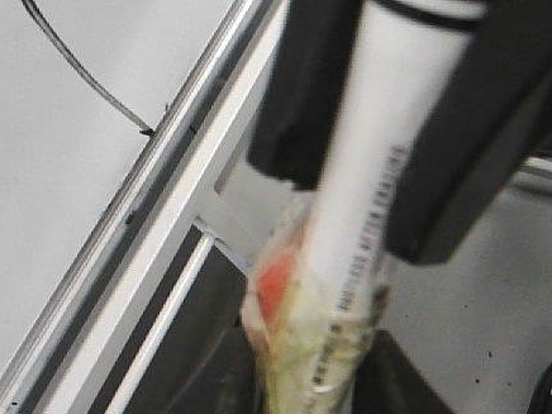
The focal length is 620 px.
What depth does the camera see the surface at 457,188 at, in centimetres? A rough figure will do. 7 centimetres
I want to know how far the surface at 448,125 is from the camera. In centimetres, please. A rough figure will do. 7 centimetres
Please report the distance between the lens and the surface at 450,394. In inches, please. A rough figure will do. 40 inches
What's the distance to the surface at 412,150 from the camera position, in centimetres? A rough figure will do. 7 centimetres
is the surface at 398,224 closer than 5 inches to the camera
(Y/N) Y
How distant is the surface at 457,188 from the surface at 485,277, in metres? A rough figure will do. 1.07 metres
